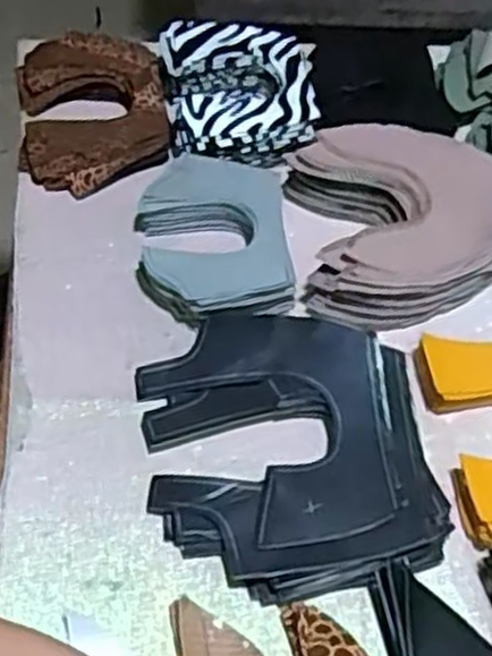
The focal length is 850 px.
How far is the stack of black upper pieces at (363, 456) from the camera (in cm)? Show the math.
Endpoints: (145, 506), (449, 506)
Physical size: about 21.2 cm
Size in the image = 449 - 145 = 304 px
Depth = focal length * physical size / size in the image = 850 * 21.2 / 304 = 59.3 cm
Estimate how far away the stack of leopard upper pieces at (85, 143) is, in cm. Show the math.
Endpoints: (82, 32), (82, 199)
Physical size: about 15.8 cm
Size in the image = 199 - 32 = 167 px
Depth = focal length * physical size / size in the image = 850 * 15.8 / 167 = 80.4 cm
